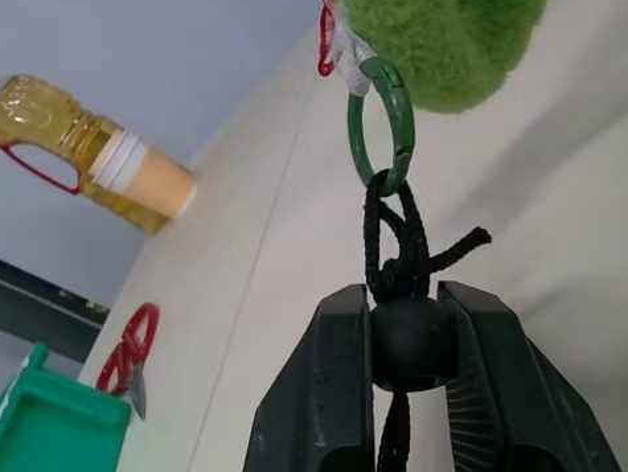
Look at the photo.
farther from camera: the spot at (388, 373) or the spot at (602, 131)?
spot at (602, 131)

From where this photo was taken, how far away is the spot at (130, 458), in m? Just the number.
0.333

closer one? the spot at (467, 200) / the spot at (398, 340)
spot at (398, 340)

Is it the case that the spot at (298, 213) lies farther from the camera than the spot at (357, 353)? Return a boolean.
true

